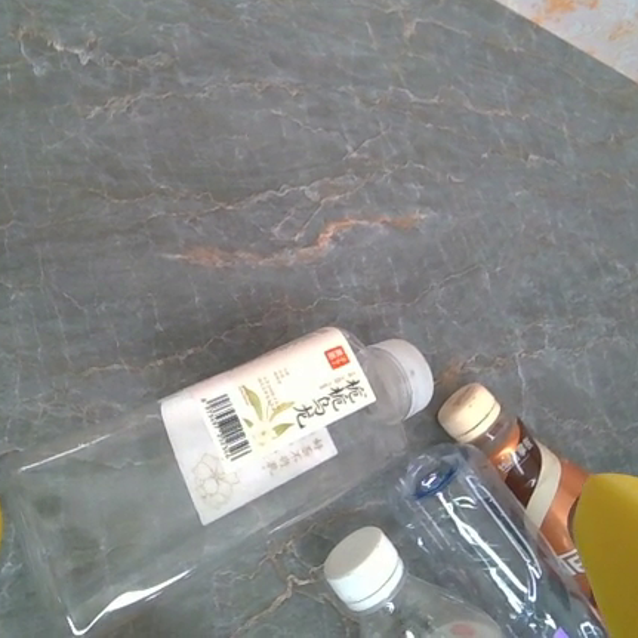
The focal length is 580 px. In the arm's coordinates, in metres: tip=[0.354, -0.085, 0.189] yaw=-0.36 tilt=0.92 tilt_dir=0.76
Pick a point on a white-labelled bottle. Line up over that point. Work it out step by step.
White-labelled bottle: at (139, 501)
Going straight down, the gripper lands at: (105, 499)
Error right in the image ≈ 0.012 m
Error up in the image ≈ -0.001 m
Image right, in the arm's axes = (cos(yaw), sin(yaw)) = (cos(-0.36), sin(-0.36)) = (0.936, -0.352)
Image up, in the arm's axes = (-sin(yaw), cos(yaw)) = (0.352, 0.936)
Move = error right × image right + error up × image up = 0.012 × (0.936, -0.352) + (-0.001) × (0.352, 0.936) = (0.011, -0.005) m
Goal = tip + move = (0.354, -0.085) + (0.011, -0.005) = (0.365, -0.090) m
Distance to move = √(0.011² + (-0.005)²) = 0.012 m
Already lined up (within 0.02 m)? 0.012 < 0.02, so yes
